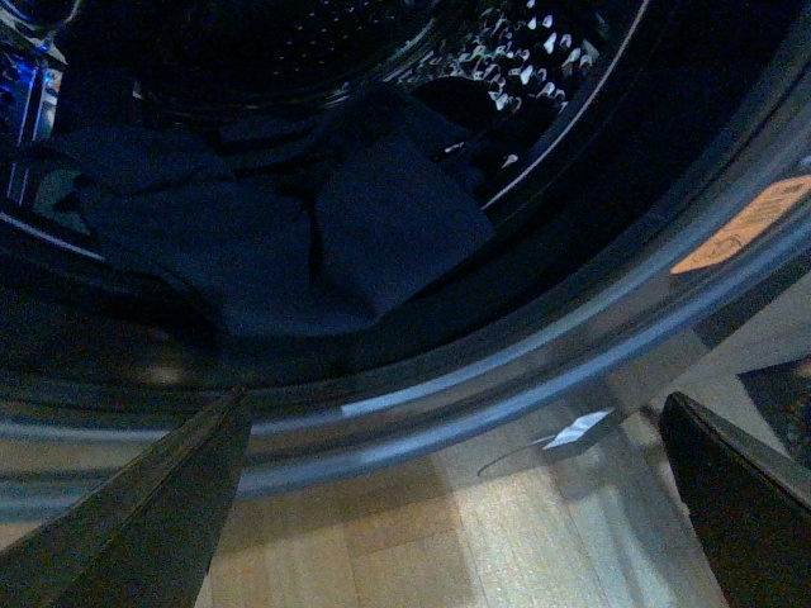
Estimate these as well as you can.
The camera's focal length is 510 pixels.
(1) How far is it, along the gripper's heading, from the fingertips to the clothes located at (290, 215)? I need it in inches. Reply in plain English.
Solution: Moving straight along its axis, the tool tip reaches the level of the clothes located at (290, 215) after 7.8 inches.
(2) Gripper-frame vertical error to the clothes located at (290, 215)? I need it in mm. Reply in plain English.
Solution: In the gripper's frame, the vertical correction needed to align with the clothes located at (290, 215) is 30 millimeters down.
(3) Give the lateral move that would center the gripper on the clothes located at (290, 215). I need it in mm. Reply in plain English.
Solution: The side-to-side move that centers the gripper on the clothes located at (290, 215) is 75 millimeters to the left.
